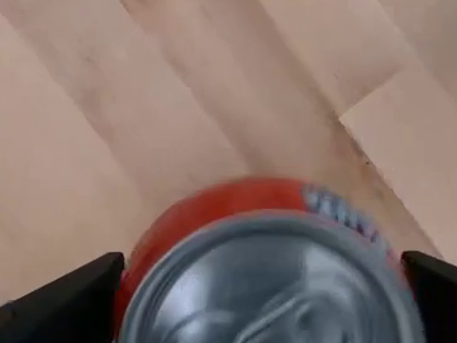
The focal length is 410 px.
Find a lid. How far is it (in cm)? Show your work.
Position in the image: (272, 334)
Edge pixels: (125, 316), (417, 316)
Apparent size = 417 - 125 = 292 px
True size: about 5.2 cm
Distance from the camera = focal length * true size / apparent size = 410 * 5.2 / 292 = 7.3 cm
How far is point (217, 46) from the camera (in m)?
0.187
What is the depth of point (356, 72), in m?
0.186
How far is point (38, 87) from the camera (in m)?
0.189
